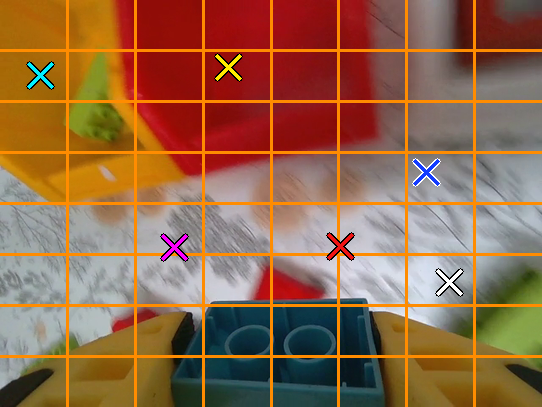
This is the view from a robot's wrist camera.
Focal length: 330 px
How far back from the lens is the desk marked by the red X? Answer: 21.0 cm
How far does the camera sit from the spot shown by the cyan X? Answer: 24.3 cm
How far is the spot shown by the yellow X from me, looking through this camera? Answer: 23.5 cm
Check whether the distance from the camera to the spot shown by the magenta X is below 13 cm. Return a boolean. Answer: False
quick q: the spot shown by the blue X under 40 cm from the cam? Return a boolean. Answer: True
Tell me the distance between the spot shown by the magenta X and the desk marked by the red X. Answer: 12.4 cm
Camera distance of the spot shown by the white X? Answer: 18.9 cm
